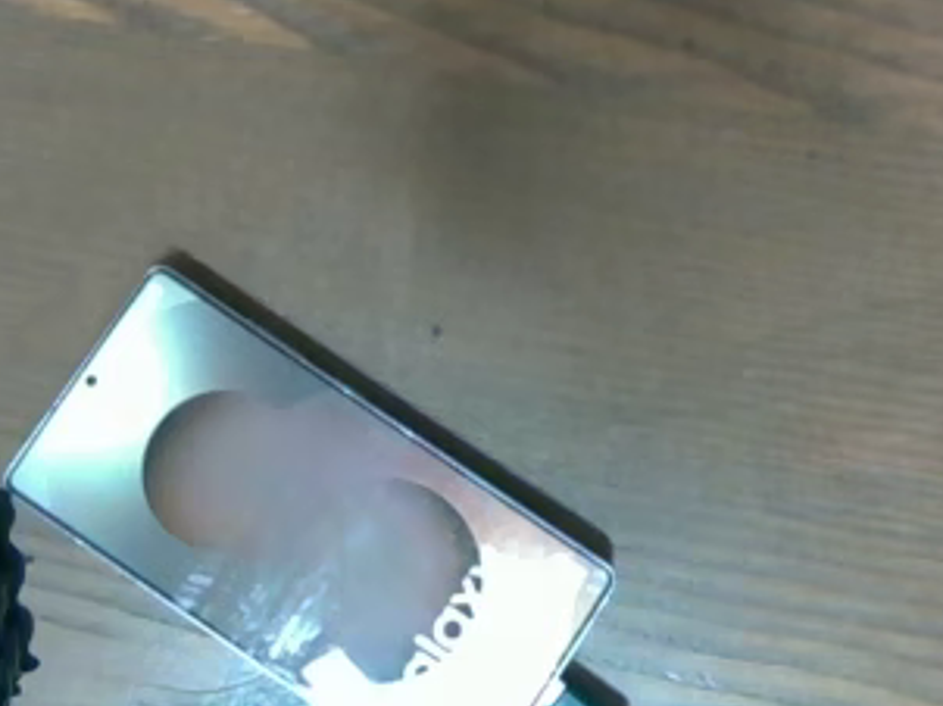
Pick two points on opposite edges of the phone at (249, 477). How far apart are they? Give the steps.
Physical size ≈ 16.1 cm
Edge pixels: (88, 360), (546, 692)
Size in the image = √((546 − 88)² + (692 − 360)²) = 566 px
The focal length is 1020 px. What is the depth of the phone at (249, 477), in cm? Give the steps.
Distance = focal length × physical size / size in the image = 1020 × 16.1 / 566 = 29.0 cm
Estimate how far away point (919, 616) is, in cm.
30.3
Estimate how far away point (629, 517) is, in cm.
30.2
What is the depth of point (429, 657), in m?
0.286
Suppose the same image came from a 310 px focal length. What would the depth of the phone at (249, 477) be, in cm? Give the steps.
Distance = focal length × physical size / size in the image = 310 × 16.1 / 566 = 8.8 cm
